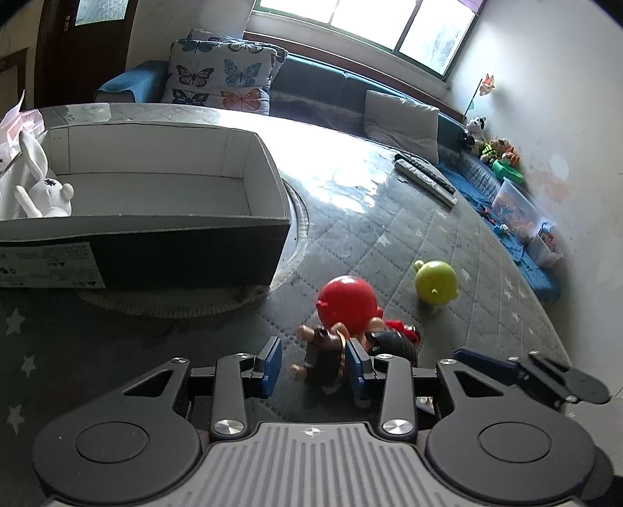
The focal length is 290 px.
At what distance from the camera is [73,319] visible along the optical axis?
165 mm

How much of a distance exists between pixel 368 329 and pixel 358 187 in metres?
0.307

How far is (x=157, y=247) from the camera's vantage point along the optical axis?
17.4cm

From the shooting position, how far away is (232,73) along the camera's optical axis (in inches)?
48.66

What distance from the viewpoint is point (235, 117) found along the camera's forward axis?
0.510 metres

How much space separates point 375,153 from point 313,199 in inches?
12.43

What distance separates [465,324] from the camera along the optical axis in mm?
315

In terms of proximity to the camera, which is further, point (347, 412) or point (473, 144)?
point (473, 144)

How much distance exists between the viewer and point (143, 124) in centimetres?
25.9

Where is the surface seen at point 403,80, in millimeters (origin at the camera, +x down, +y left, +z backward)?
(-1853, -850, -2229)

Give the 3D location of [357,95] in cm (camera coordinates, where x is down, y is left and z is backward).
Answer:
(-122.0, -29.3, -169.9)

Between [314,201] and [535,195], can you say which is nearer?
[314,201]

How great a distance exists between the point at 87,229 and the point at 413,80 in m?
3.022

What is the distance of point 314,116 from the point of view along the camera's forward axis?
1.656 m

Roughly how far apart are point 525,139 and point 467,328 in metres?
2.253

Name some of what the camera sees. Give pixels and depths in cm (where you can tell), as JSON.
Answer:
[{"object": "tissue pack", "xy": [16, 121]}, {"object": "green round toy", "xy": [435, 281], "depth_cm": 28.5}, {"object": "white rabbit toy", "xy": [40, 191]}, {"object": "red-capped doll", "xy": [344, 308], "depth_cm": 21.8}, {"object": "open box", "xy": [186, 233], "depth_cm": 17.6}]

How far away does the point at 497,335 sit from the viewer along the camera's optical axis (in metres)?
0.325

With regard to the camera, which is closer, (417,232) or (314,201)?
(314,201)
